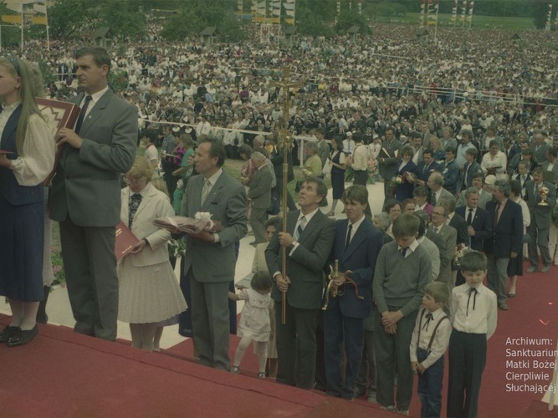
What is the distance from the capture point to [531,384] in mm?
7284

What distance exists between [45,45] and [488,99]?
24.9m

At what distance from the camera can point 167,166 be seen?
1479 cm

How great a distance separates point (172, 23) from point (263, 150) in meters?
48.0

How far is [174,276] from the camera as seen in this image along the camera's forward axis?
6600mm

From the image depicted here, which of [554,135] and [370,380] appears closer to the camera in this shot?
[370,380]

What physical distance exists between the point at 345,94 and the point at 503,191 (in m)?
24.7

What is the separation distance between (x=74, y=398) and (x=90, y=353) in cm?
57

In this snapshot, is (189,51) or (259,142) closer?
(259,142)

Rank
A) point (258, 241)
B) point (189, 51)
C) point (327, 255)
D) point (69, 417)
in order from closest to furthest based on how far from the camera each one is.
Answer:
point (69, 417), point (327, 255), point (258, 241), point (189, 51)

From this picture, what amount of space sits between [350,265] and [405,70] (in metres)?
43.1

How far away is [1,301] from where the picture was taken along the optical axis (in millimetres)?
8808

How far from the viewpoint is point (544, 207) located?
1147cm

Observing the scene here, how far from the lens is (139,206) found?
6.35m

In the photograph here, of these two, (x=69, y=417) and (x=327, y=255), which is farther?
(x=327, y=255)

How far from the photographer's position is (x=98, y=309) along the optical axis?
16.8 feet

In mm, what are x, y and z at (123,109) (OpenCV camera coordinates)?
(-899, -577, 4889)

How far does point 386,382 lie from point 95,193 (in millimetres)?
2613

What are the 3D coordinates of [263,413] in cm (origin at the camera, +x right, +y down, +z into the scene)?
(-7, 95, 395)

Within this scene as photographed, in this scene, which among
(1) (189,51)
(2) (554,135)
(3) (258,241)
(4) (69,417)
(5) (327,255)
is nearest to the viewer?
(4) (69,417)

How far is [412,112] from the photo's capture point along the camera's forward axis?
96.9ft

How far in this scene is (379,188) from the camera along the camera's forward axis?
18003 millimetres

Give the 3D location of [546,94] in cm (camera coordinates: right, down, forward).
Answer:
(1184, -505, 3749)
